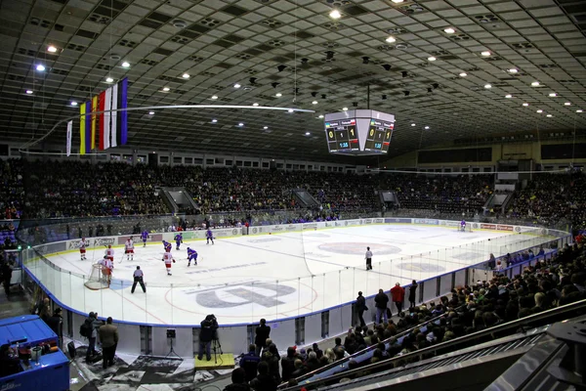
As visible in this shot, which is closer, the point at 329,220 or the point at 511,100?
the point at 511,100

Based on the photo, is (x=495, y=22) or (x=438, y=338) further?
(x=495, y=22)

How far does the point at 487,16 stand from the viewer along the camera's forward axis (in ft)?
45.1

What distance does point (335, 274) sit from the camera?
12625mm

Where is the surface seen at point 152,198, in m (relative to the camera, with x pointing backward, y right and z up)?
(-32.75, -11.27, -0.27)

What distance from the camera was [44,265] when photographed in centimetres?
1338

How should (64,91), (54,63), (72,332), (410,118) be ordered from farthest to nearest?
(410,118)
(64,91)
(54,63)
(72,332)

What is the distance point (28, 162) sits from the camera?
1806 centimetres

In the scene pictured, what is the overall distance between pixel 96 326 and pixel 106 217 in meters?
16.0

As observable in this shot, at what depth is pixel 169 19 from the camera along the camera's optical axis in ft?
46.8

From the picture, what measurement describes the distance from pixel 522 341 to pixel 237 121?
3141cm

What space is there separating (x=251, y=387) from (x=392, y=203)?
163 ft

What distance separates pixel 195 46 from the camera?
17188 mm

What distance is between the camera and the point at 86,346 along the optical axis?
34.5ft

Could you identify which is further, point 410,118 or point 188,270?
point 410,118

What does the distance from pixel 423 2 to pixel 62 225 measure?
65.0 feet

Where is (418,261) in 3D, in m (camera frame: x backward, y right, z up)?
(-16.70, 5.15, -2.70)

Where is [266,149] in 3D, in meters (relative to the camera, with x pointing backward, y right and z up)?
(-45.41, -2.99, 5.17)

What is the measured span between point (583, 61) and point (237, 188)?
98.7 ft

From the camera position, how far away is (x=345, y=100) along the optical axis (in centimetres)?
2769

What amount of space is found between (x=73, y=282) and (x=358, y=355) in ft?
28.6

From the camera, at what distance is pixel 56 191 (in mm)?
20297

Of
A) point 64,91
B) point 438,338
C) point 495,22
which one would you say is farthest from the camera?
point 64,91
